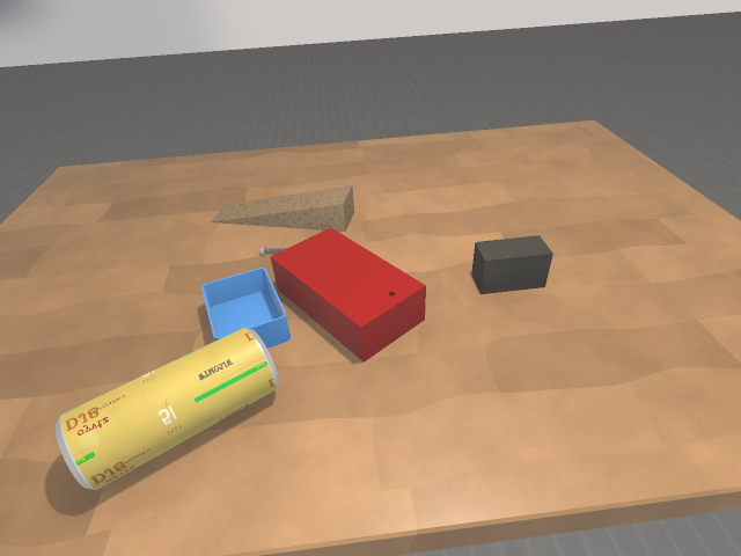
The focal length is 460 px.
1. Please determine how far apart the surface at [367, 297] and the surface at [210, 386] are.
13.9 centimetres
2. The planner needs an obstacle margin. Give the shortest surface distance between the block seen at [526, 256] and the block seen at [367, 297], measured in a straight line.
6.4 centimetres
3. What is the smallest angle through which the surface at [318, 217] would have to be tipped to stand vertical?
0°
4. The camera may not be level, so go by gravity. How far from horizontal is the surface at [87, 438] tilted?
33°
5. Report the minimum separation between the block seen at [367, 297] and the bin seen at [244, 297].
0.7 centimetres
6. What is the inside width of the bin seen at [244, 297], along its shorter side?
5.7 centimetres
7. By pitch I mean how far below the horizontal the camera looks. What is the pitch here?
38°
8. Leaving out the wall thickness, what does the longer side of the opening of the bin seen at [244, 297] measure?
7.5 centimetres
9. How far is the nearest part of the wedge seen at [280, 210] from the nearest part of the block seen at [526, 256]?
15.8 centimetres
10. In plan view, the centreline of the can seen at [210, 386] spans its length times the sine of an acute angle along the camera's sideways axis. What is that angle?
56°
